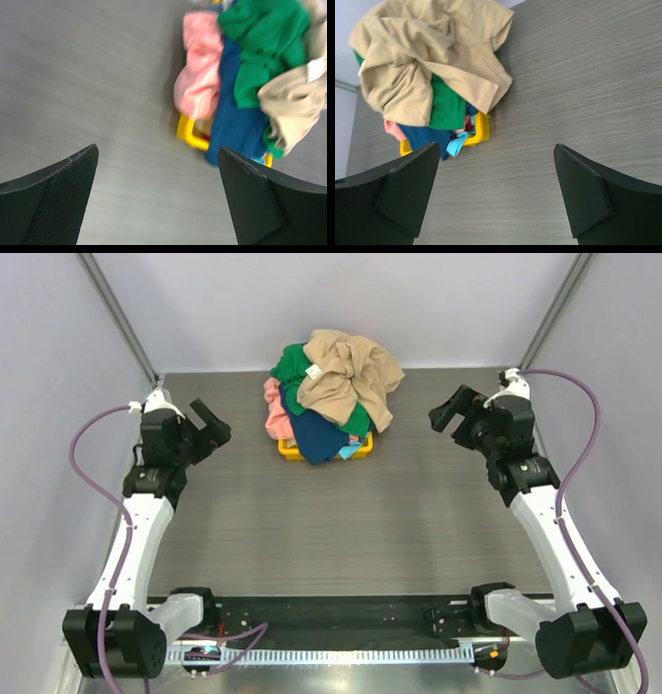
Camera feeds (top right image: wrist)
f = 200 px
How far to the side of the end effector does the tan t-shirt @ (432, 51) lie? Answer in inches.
4.6 inches to the left
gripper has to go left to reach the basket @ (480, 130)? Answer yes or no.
yes
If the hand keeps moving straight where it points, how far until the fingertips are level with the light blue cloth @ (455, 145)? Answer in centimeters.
14.4 centimeters
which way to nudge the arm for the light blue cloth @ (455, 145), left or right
left
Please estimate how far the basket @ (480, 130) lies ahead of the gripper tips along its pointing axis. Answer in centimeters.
16.1 centimeters
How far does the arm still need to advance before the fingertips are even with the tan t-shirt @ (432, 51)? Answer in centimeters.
24.1 centimeters
